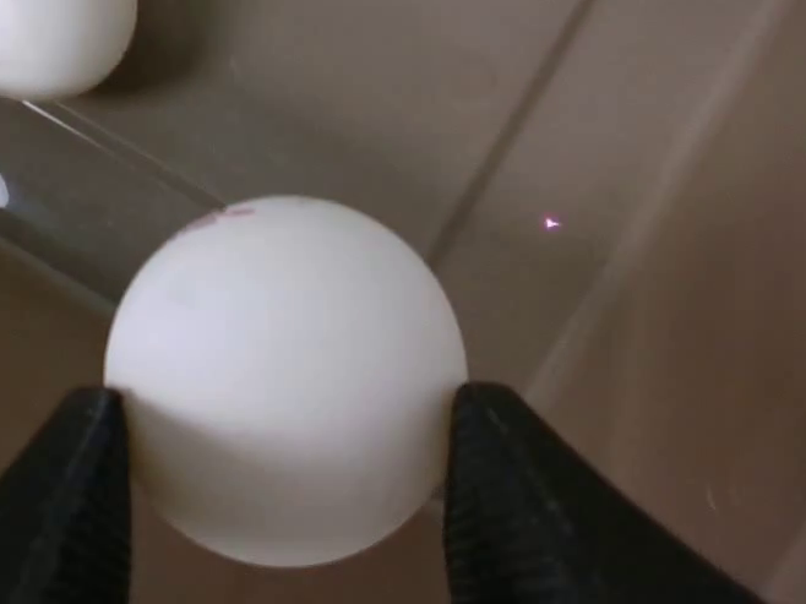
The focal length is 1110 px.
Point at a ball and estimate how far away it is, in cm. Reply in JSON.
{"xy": [282, 348], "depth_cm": 10.8}
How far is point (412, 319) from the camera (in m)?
0.11
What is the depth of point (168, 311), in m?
0.11
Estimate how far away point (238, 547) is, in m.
0.11
